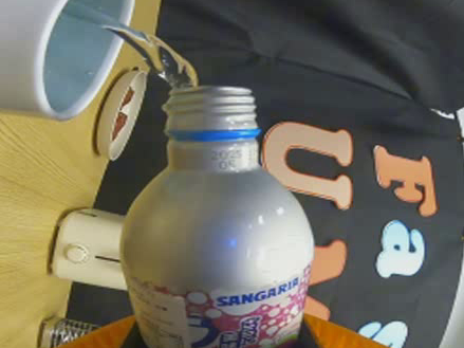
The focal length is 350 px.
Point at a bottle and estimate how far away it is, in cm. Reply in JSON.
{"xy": [219, 245], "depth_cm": 9.2}
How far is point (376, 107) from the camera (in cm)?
97.3
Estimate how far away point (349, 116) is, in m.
0.956
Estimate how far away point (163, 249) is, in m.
0.095
